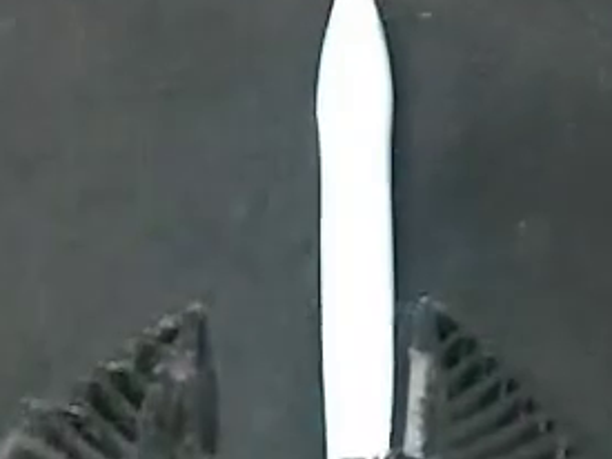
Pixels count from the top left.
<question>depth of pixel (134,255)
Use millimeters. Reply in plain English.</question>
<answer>Pixel (134,255) appears at a camera distance of 176 mm.</answer>
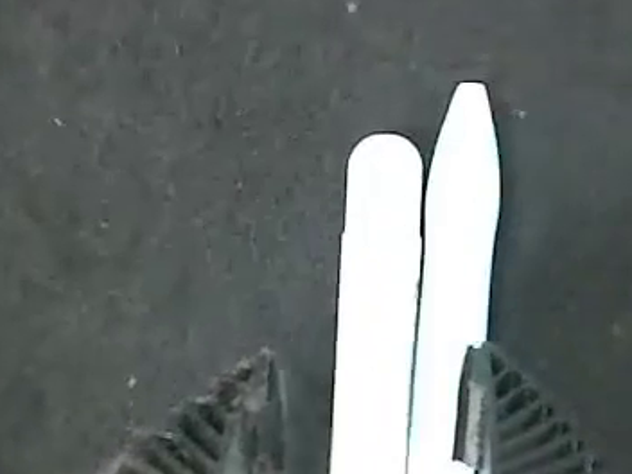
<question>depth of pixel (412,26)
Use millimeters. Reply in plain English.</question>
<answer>Pixel (412,26) appears at a camera distance of 136 mm.</answer>
